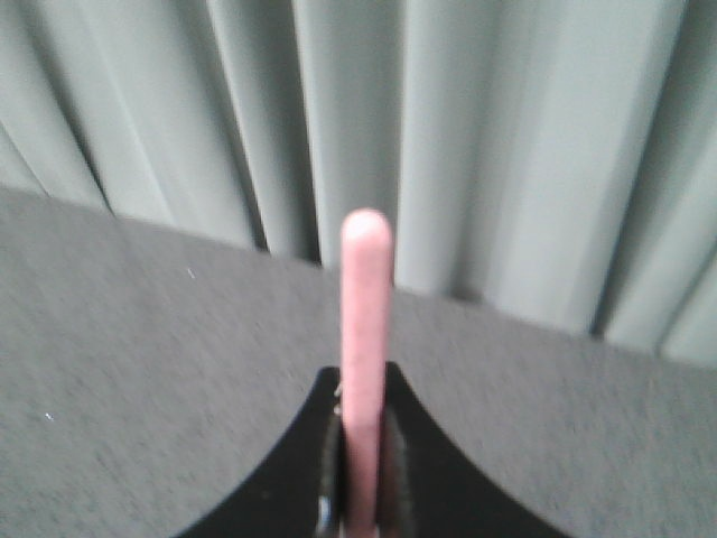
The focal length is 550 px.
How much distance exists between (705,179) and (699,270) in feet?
0.272

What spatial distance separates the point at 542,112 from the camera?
416 millimetres

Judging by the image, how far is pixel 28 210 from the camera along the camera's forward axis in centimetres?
67.2

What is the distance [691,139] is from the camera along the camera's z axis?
0.384 meters

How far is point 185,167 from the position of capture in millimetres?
560

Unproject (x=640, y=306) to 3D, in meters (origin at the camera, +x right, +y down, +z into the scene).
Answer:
(0.237, 0.042, 0.462)

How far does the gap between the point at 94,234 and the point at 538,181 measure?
0.483 m

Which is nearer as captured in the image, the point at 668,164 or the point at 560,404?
the point at 668,164

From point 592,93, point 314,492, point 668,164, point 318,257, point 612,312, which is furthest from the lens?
point 318,257

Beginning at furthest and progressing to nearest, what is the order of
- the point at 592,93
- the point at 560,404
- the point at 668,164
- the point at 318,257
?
1. the point at 318,257
2. the point at 560,404
3. the point at 668,164
4. the point at 592,93

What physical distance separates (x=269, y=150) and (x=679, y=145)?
13.37 inches

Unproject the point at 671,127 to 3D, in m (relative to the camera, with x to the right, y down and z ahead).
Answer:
(0.224, -0.091, 0.393)

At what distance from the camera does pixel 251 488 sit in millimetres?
72

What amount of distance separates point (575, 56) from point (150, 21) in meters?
0.339

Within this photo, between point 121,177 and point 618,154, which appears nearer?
point 618,154

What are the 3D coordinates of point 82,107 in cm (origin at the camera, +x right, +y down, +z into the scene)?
(-29.1, -15.9, 59.5)

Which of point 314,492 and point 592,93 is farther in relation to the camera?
point 592,93

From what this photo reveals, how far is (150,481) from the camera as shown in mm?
402

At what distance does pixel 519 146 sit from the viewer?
447 millimetres

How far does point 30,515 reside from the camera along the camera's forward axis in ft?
1.261

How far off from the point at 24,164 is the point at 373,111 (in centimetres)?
45.1

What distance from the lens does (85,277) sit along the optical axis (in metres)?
0.578

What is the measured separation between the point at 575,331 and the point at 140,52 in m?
0.459
